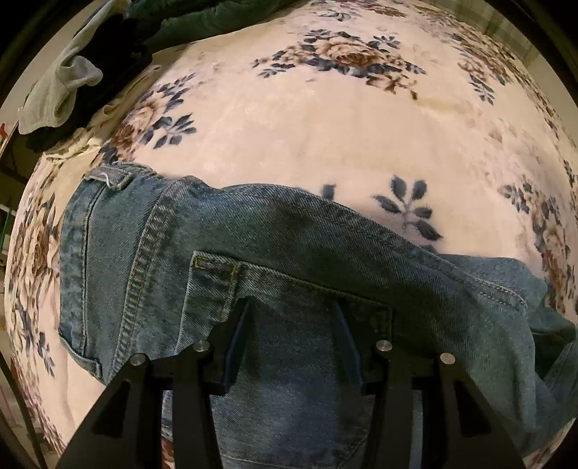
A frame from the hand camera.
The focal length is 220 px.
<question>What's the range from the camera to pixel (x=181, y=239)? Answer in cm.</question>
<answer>Its depth is about 11.3 centimetres.</answer>
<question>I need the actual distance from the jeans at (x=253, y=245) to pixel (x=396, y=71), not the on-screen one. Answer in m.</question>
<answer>approx 0.289 metres</answer>
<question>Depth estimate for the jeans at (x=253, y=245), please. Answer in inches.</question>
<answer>That's 4.2 inches.</answer>
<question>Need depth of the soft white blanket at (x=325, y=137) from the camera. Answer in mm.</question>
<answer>Its depth is about 173 millimetres.</answer>
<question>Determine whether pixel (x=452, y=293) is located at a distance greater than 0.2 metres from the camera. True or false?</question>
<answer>False.</answer>
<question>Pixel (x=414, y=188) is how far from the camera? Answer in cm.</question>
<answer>Somewhere near 15.4 centimetres.</answer>
